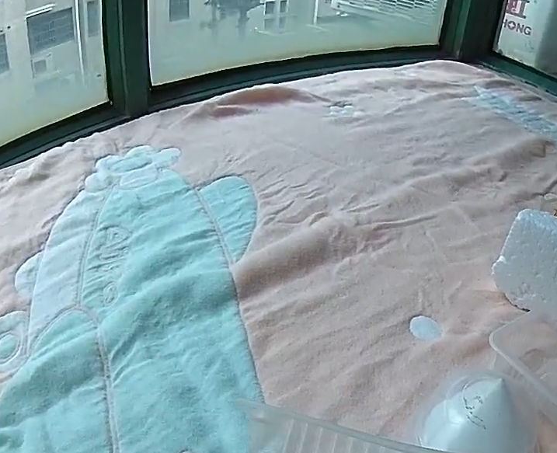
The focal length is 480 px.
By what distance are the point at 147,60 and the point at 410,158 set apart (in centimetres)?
36.7

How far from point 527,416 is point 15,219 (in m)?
0.448

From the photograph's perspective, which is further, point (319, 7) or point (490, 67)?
point (490, 67)

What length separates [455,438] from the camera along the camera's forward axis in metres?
0.185

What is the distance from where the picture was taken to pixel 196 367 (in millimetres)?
254

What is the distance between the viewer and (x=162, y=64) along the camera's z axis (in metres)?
0.624

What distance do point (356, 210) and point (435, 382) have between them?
6.79 inches

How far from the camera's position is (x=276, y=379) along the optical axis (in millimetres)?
245

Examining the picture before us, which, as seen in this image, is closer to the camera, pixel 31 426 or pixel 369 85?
pixel 31 426

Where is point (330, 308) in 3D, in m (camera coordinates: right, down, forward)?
(0.032, 0.050, 0.287)

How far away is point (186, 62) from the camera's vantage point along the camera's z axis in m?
0.643

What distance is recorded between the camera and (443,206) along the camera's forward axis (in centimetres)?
38.3

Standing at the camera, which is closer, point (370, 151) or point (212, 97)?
point (370, 151)

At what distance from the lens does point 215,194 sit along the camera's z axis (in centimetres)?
41.1

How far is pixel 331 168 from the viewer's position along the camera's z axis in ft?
1.445

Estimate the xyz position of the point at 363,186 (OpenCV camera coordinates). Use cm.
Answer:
(7.2, -3.5, 41.1)

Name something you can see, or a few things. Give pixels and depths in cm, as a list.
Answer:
- pink blanket [332, 214]: 37.3 cm

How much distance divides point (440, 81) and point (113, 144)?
46.9 centimetres
